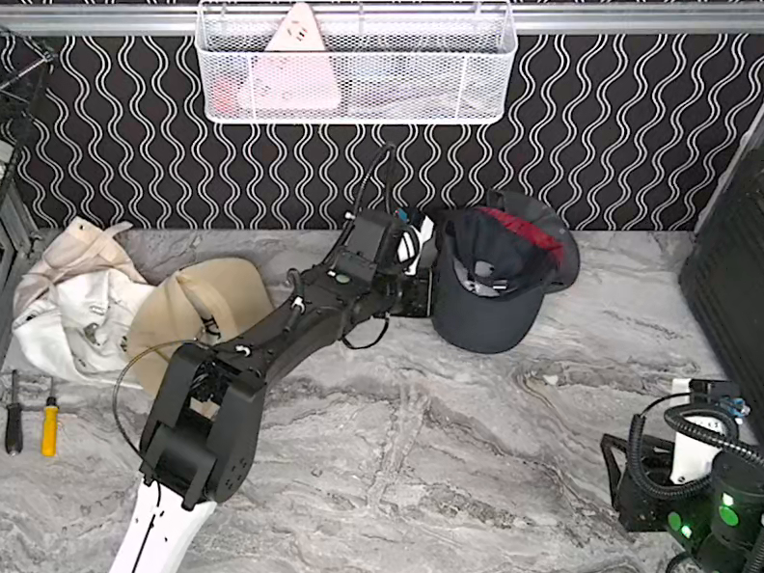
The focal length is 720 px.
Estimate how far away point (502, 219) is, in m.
1.159
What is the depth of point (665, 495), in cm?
61.5
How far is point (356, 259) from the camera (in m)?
0.850
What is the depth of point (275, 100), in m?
0.919
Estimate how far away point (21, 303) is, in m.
1.060
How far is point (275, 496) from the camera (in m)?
0.938
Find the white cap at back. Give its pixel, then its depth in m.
(82, 326), 1.047 m
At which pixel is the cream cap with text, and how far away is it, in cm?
(82, 247), 115.2 cm
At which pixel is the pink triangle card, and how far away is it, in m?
(294, 72), 0.884 m
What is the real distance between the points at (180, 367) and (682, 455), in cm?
45.2
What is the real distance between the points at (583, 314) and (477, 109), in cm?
39.4
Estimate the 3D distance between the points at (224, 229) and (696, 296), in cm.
76.5
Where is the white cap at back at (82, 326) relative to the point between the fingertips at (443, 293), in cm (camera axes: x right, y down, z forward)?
-52.2, 4.7, 1.8
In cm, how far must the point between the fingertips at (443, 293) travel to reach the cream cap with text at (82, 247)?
57.7
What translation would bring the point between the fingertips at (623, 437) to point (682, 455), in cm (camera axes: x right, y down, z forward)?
1.7, 0.1, -8.4
